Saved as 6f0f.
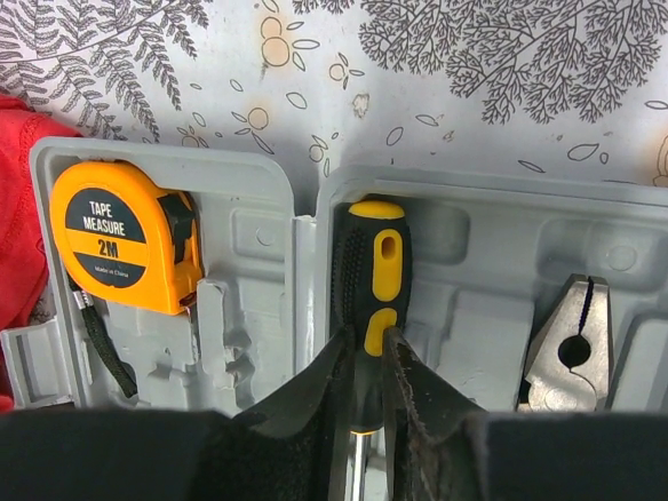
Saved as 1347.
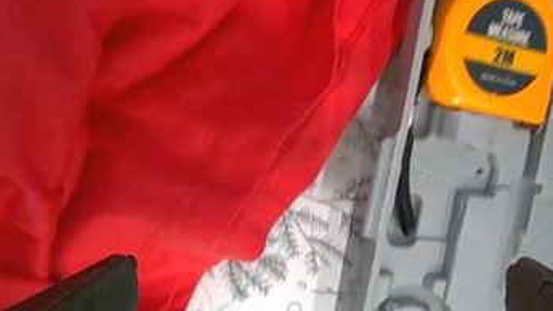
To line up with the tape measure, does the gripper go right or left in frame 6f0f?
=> Left
